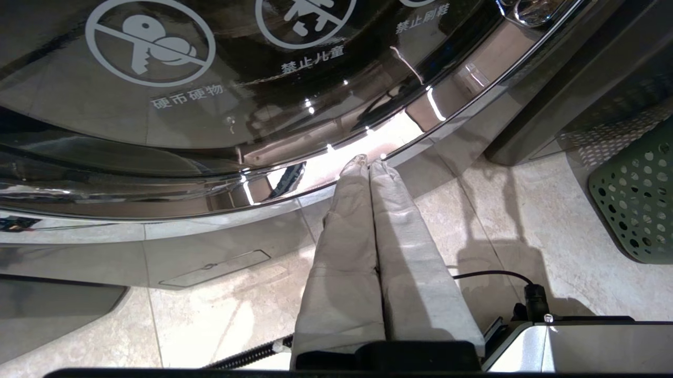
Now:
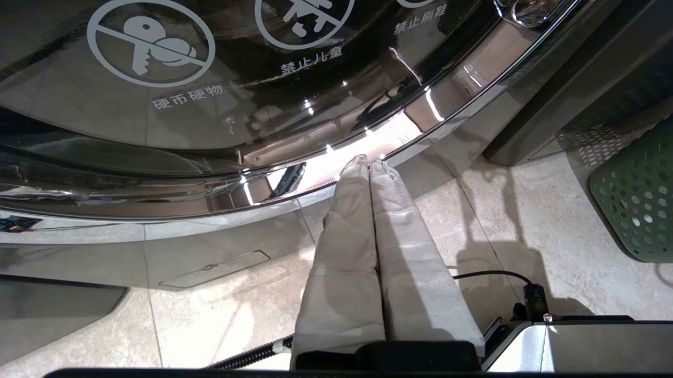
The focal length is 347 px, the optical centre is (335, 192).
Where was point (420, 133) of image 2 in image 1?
[422, 133]
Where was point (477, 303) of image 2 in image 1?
[478, 303]
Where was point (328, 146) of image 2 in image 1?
[329, 145]
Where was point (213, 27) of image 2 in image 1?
[214, 25]
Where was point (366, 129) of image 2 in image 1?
[367, 128]
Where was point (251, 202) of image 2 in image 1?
[251, 202]
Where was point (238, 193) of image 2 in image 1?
[238, 193]
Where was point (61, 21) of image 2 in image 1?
[60, 20]
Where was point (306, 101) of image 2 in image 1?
[307, 100]
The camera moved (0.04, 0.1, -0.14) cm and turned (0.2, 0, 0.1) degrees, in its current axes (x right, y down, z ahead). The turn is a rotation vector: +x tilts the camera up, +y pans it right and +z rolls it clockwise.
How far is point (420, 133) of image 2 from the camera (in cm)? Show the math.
Same point in image 1: (422, 133)
Lens distortion: small
Without the rotation = (422, 133) rotated by (-0.2, 0, -0.1) degrees = (422, 134)
Shift in x = 422 - 420 = 2 px, too small to triangulate
Estimated depth: about 33.1 cm
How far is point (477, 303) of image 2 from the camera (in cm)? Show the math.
Same point in image 1: (478, 303)
Lens distortion: small
Without the rotation = (478, 303) rotated by (-0.2, 0, -0.1) degrees = (478, 304)
Shift in x = 478 - 477 = 1 px, too small to triangulate
Estimated depth: about 65.4 cm
